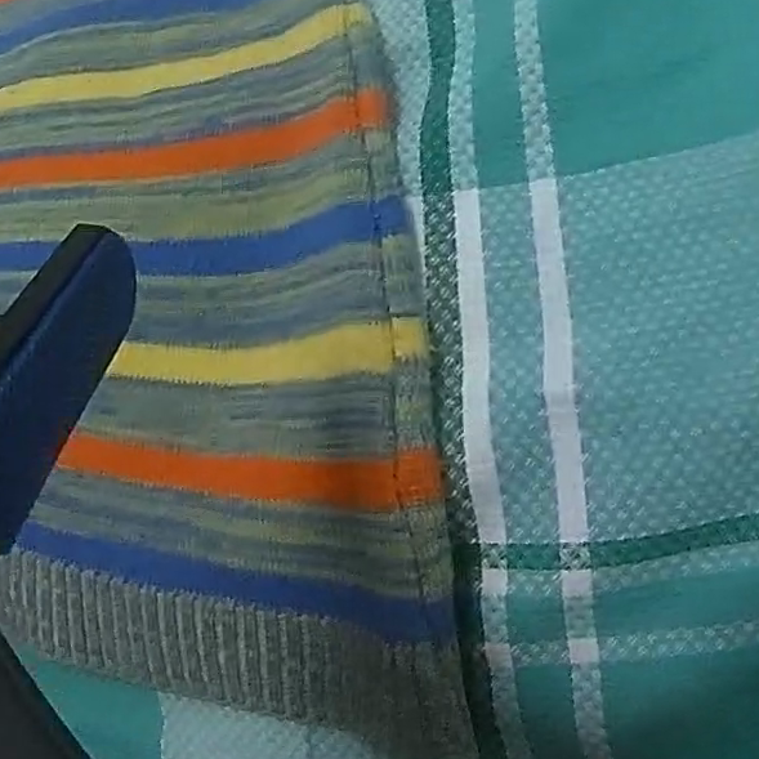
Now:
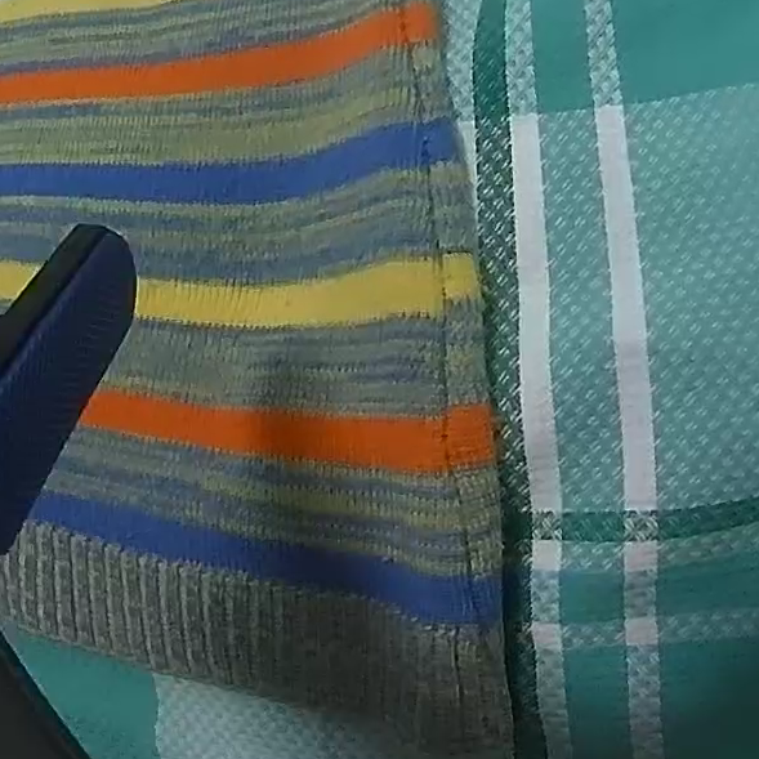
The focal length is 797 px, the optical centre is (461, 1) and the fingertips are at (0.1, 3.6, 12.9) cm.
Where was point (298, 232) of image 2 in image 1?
[271, 299]
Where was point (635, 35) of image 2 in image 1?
[568, 111]
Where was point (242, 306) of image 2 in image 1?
[223, 365]
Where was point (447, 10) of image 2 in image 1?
[399, 94]
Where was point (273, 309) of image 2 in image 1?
[250, 368]
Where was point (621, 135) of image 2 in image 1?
[554, 205]
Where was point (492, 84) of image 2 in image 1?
[437, 162]
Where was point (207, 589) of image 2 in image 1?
[200, 615]
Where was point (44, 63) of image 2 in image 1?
[43, 148]
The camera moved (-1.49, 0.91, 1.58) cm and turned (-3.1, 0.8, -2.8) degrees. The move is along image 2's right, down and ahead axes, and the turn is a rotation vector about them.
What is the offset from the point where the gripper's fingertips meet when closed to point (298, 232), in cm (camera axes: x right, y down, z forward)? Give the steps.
In image 1: (271, 299)
Lens distortion: too large to triangulate
Estimated depth ≈ 14.5 cm
Right of the camera ≈ -3.1 cm
Down from the camera ≈ 4.4 cm
From the fingertips = (right, down, depth) - fingertips = (-3.1, 4.4, 14.5) - (0.1, 3.6, 12.9) = (-3.2, 0.8, 1.6) cm
Between the fingers? maybe
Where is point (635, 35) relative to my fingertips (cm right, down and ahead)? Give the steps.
In image 1: (568, 111)
Lens distortion: small
Without the rotation = (568, 111) rotated by (3.1, -0.8, 2.8) degrees = (552, 72)
Parallax in x = 552 - 635 = -83 px
Pixels from centre = 552 - 461 = 91 px
Depth = (focal length × move right - pixels from centre × move ahead) / parallax = (797 × (-1.49) - 91 × 1.58) / (-83) = (-1187.53 - 143.78) / (-83) = -1331.31 / (-83) = 16.0 cm
Right of the camera = (x - centre x) × depth / focal length = (635 - 461) × 16.0 / 797 = 3.5 cm
Down from the camera = (y - centre y) × depth / focal length = (35 - 1) × 16.0 / 797 = 0.7 cm
From the fingertips = (right, down, depth) - fingertips = (3.5, 0.7, 16.0) - (0.1, 3.6, 12.9) = (3.4, -2.9, 3.1) cm
Between the fingers? no
